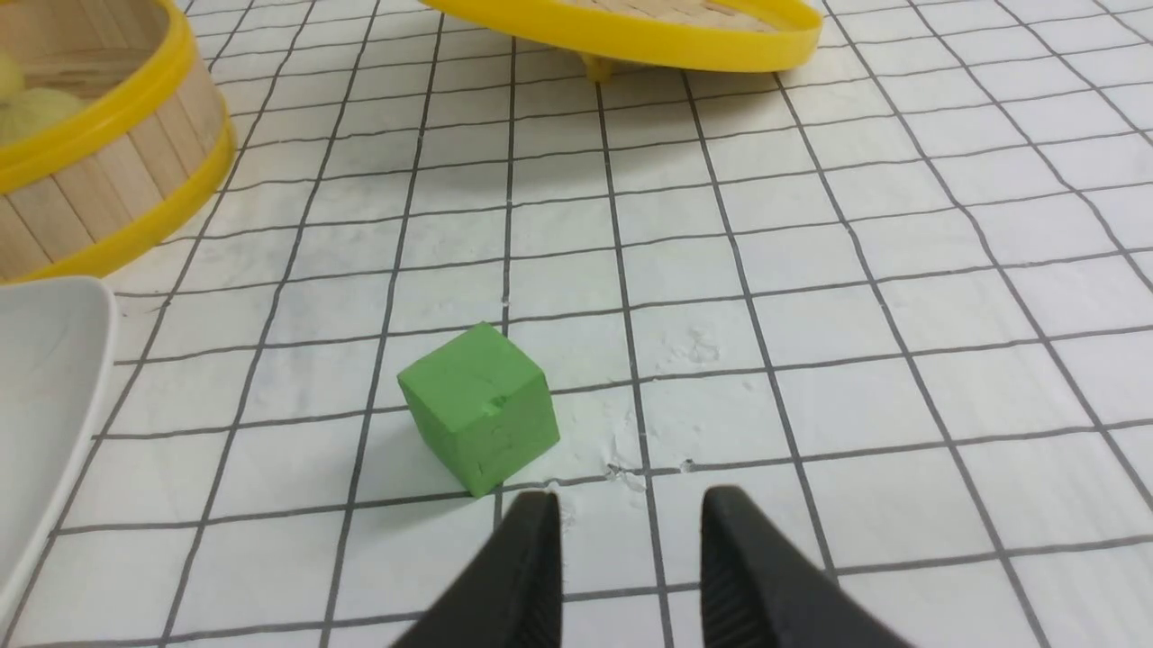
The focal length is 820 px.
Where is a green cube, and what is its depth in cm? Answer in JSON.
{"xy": [478, 408], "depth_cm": 23.1}
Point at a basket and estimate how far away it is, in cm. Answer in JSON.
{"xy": [98, 190], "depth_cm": 34.4}
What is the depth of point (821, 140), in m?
0.378
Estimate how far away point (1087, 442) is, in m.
0.242
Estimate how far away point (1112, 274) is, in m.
0.294
